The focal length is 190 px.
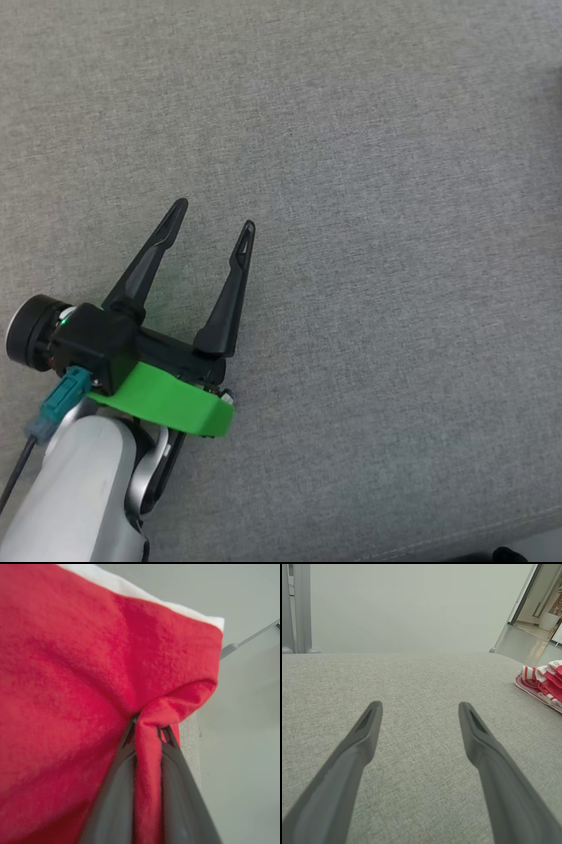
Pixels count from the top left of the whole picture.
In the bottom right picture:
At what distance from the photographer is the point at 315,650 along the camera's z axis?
54.1 centimetres

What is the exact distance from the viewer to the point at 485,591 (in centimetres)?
80.0

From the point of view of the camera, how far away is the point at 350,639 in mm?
583

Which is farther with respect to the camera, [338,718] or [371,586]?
[371,586]

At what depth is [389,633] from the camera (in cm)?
65.4

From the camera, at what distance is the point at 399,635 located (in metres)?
0.679

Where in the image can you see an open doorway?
[551, 602]

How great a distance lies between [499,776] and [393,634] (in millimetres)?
667

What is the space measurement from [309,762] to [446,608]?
2.473 ft

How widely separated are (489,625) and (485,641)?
8.9 centimetres

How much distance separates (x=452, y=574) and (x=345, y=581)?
382 mm

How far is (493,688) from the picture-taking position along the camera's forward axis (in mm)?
310

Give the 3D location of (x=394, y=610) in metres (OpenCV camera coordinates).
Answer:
(-0.091, -0.311, 0.610)

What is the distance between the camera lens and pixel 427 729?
185 mm

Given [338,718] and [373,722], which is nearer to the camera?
[373,722]

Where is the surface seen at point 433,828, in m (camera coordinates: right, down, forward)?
(0.007, 0.077, 0.118)

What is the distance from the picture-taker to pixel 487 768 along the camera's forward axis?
0.241 feet

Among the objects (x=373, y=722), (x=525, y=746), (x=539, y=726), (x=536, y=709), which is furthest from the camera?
(x=536, y=709)
